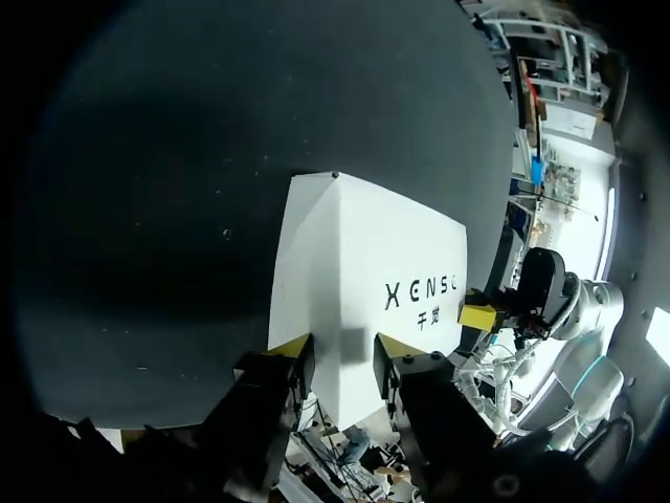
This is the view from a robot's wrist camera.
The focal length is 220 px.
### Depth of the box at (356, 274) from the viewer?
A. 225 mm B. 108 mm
B.

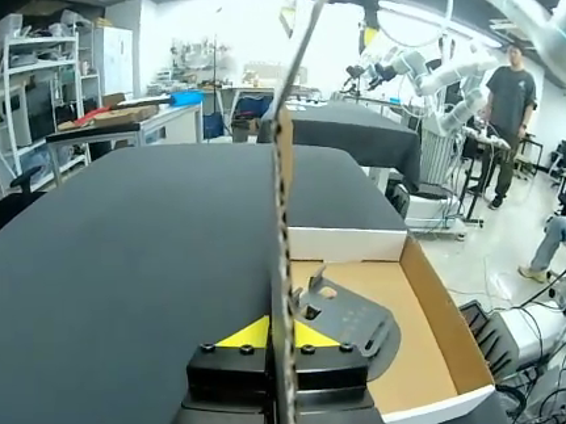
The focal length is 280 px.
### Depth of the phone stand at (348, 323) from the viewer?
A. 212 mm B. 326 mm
A.

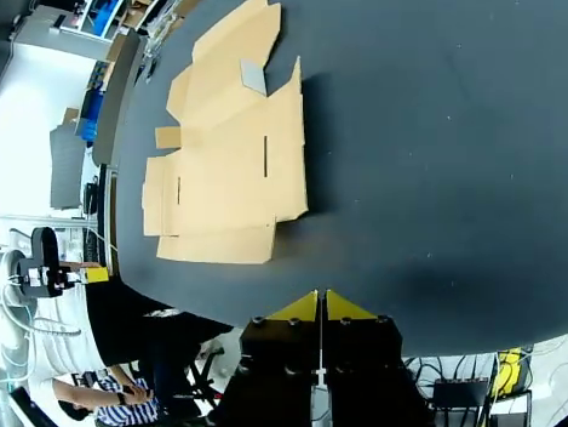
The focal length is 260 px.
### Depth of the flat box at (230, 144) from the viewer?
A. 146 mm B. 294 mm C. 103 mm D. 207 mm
B.

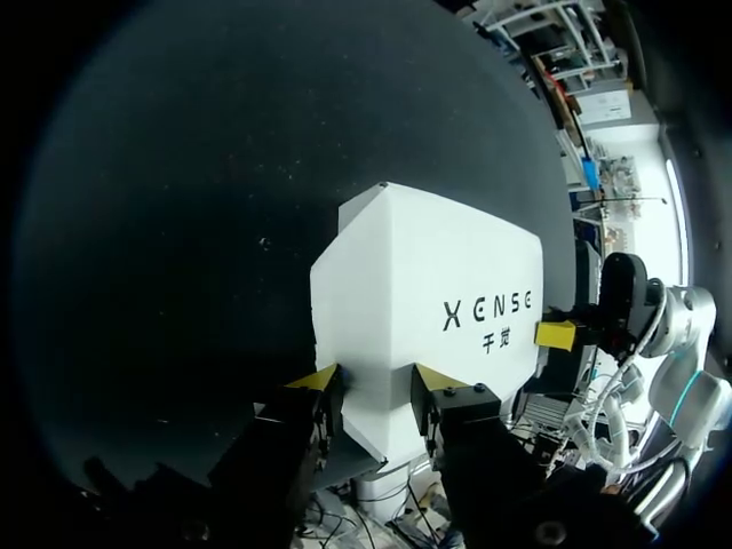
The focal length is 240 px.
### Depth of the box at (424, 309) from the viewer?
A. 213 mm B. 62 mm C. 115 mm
C.

